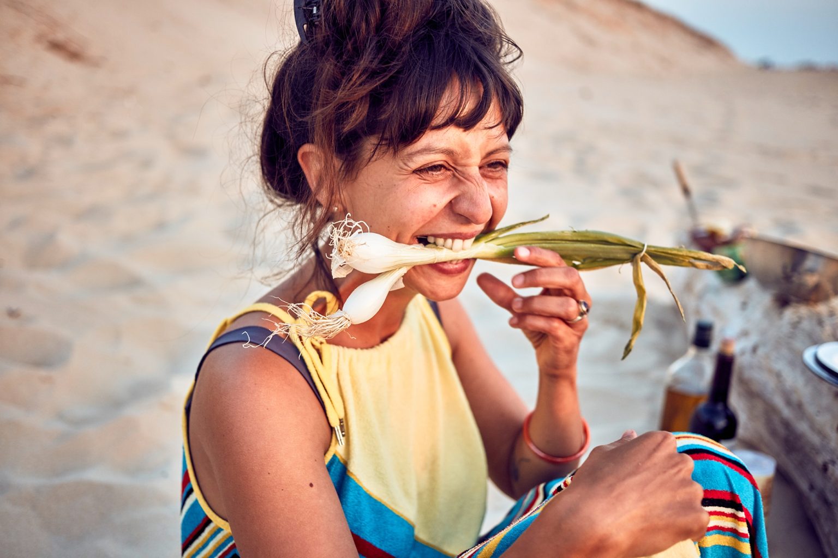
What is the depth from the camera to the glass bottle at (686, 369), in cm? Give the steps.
Opposite edges: (699, 319), (678, 431)
Real span across the line of sight ≈ 15.6 cm
Apparent span = √((699 - 678)² + (431 - 319)²) = 114 px
Focal length ≈ 780 px
Distance from the camera = focal length × real span / apparent span = 780 × 15.6 / 114 = 106.7 cm
